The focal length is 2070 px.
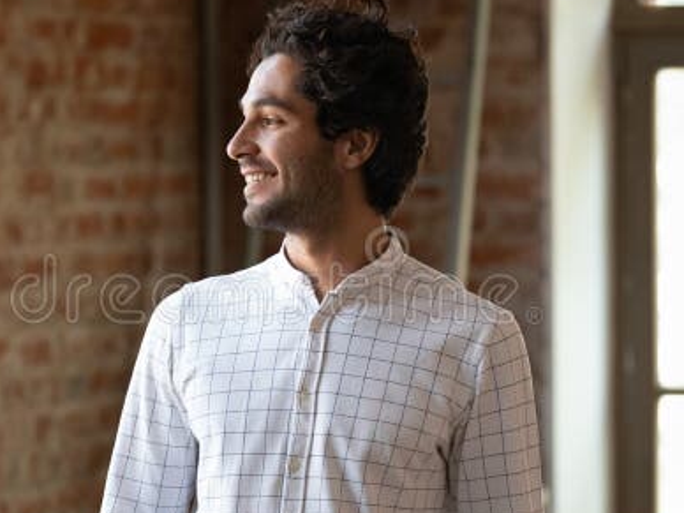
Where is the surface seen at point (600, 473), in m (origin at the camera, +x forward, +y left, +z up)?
(5.80, -0.72, -0.61)

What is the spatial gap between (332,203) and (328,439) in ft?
0.96

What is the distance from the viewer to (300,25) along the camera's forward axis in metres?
2.51

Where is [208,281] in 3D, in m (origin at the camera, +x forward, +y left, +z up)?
(2.65, 0.17, -0.03)

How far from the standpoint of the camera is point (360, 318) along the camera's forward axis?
2.52m

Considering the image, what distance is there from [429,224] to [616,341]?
774mm

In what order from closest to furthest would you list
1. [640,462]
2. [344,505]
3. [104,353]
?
[344,505] → [104,353] → [640,462]

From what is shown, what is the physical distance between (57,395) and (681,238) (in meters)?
1.99

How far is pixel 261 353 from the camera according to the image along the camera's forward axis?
8.24ft

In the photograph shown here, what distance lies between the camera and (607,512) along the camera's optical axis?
5837 mm

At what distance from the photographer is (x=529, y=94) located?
545 cm

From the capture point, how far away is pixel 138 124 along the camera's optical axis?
5052 millimetres

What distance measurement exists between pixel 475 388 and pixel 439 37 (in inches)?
121

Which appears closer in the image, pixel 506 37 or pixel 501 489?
pixel 501 489

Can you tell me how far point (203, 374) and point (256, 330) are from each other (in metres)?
0.08

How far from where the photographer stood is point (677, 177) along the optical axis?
585 centimetres

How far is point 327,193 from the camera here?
8.26 ft

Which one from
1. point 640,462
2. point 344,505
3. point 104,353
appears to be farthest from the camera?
point 640,462

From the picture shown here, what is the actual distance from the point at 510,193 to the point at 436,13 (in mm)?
512

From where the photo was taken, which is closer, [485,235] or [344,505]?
[344,505]

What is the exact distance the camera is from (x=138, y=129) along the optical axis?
5.05 meters

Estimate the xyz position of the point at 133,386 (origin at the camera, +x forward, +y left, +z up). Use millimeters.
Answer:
(2619, 265, -166)

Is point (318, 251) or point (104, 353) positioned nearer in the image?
point (318, 251)
